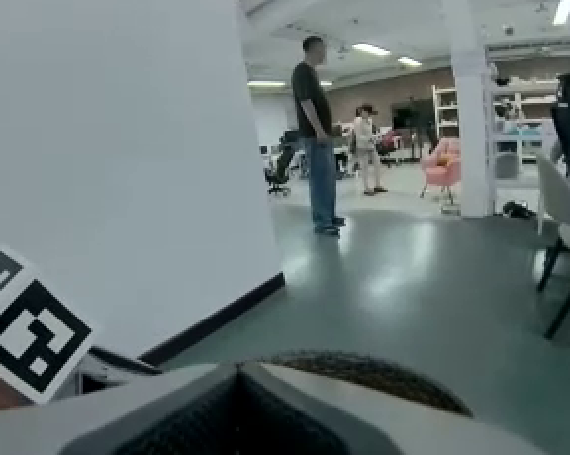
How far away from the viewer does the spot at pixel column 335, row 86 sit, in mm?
Approx. 6934 mm.

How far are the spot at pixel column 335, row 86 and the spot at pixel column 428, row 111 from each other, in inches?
Approx. 89.4 in.

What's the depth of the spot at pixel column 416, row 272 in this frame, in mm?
Approx. 1947 mm.

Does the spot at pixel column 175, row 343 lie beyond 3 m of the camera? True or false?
False.

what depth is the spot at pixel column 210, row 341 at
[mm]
Approx. 1504 mm.

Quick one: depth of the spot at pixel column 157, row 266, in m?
Approx. 1.242 m.

